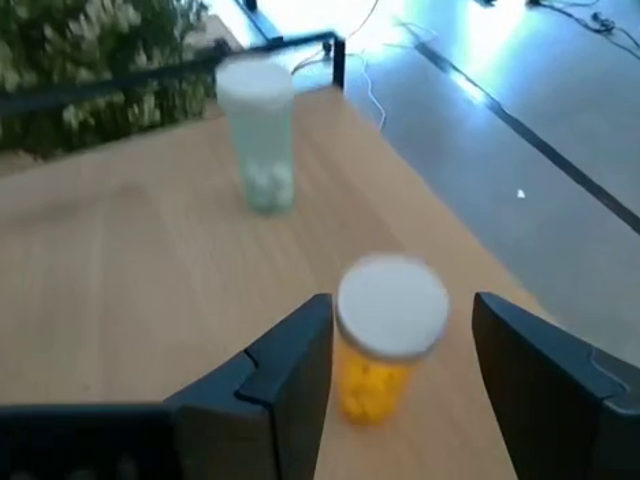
**Which side of the pale green bottle located at <259, 133> needs a block so the orange white-capped bottle located at <382, 338> can't slide sideways into it, left or right, from the camera's view?**
right

**After a vertical cut through the gripper's center, which piece, right or left, should I keep to hold on to the pale green bottle located at <259, 133>?**
left

